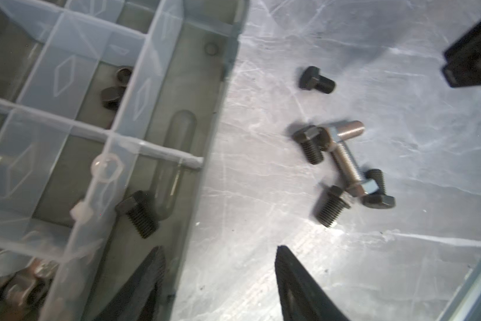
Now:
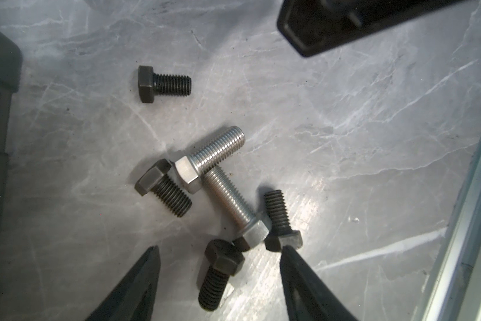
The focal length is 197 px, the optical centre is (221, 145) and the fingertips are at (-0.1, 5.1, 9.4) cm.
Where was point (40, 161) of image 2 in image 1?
[234, 104]
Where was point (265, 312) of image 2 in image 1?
[354, 246]
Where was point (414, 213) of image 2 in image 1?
[467, 223]
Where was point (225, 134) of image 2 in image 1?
[352, 123]
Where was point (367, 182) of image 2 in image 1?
[436, 190]
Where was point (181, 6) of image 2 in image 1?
[330, 37]
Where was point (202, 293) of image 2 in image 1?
[323, 213]
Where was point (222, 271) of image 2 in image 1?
[344, 202]
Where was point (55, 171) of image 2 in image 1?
[241, 113]
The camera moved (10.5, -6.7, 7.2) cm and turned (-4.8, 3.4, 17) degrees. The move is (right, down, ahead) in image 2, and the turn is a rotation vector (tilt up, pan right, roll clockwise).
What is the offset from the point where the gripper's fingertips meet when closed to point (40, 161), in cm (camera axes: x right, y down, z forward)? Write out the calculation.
Same point in image 1: (234, 104)
Lens distortion: small
Corrected for the turn = (234, 104) rotated by (4.8, -3.4, -17) degrees = (207, 86)
Disparity in x = 207 − 40 = 167 px
Pixels from centre = 207 − 221 = -14 px
Depth = (focal length × move right − pixels from centre × move ahead) ÷ disparity = (197 × 10.5 − (-14) × 7.2) ÷ 167 = (2068.5 − (-100.8)) ÷ 167 = 2169.3 ÷ 167 = 13.0 cm
Right of the camera = (x − centre x) × depth ÷ focal length = (40 − 221) × 13.0 ÷ 197 = -11.9 cm
Down from the camera = (y − centre y) × depth ÷ focal length = (161 − 145) × 13.0 ÷ 197 = 1.1 cm
Offset = (right, down, depth) − fingertips = (-11.9, 1.1, 13.0) − (-0.1, 5.1, 9.4) = (-11.8, -4.0, 3.6) cm
Is that point where the fingertips would close? no
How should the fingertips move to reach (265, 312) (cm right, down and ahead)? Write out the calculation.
Same point in image 1: (354, 246)
Lens distortion: small
Corrected for the turn = (354, 246) rotated by (4.8, -3.4, -17) degrees = (354, 185)
Disparity in y = 185 − 312 = -127 px
Pixels from centre = 185 − 145 = 40 px
Depth = (focal length × move down − pixels from centre × move ahead) ÷ disparity = (197 × (-6.7) − 40 × 7.2) ÷ (-127) = (-1319.9 − 288) ÷ (-127) = -1607.9 ÷ (-127) = 12.7 cm
Right of the camera ≈ 2.9 cm
Down from the camera ≈ 10.0 cm
Offset = (right, down, depth) − fingertips = (2.9, 10.0, 12.7) − (-0.1, 5.1, 9.4) = (3.0, 4.9, 3.3) cm
Is that point where the fingertips would close? no
